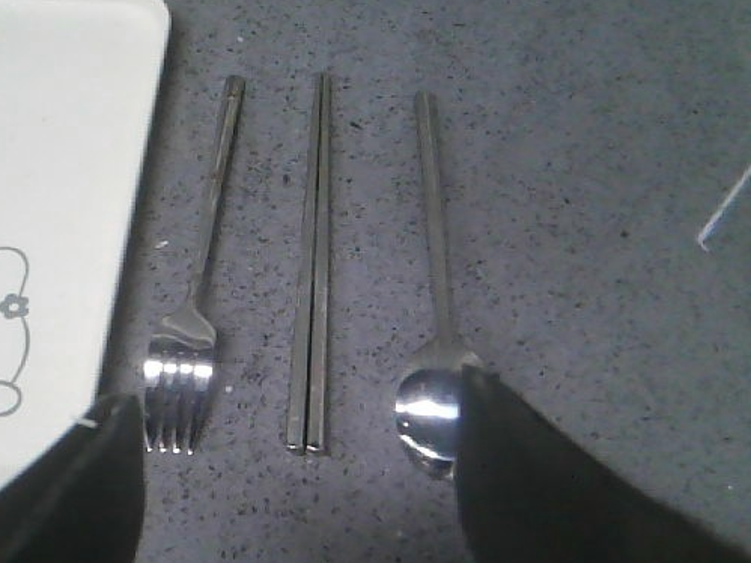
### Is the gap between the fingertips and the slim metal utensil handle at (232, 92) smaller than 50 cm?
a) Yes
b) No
a

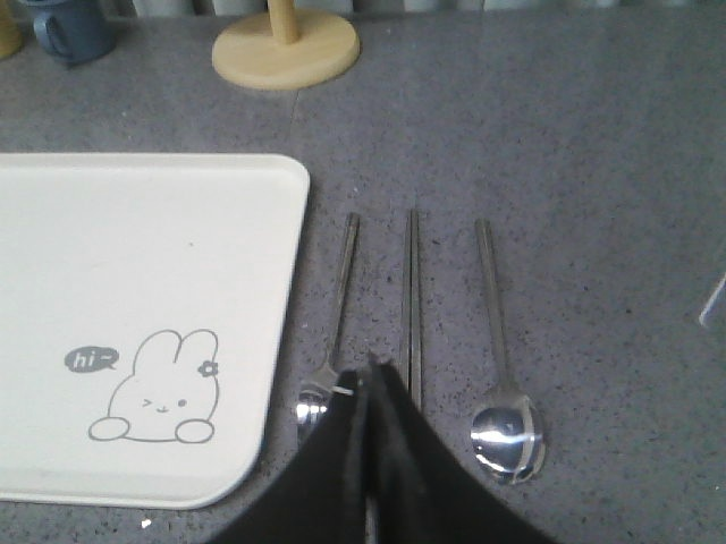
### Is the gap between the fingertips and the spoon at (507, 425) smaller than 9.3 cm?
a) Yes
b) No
b

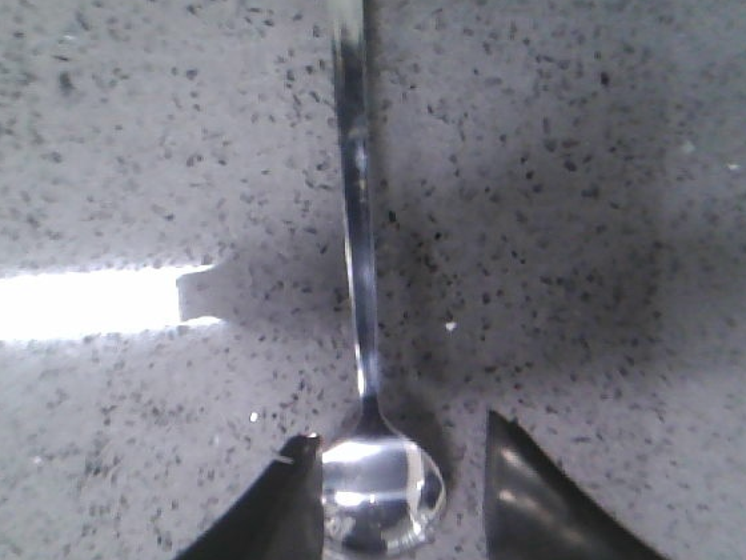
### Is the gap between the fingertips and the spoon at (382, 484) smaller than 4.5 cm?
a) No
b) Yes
a

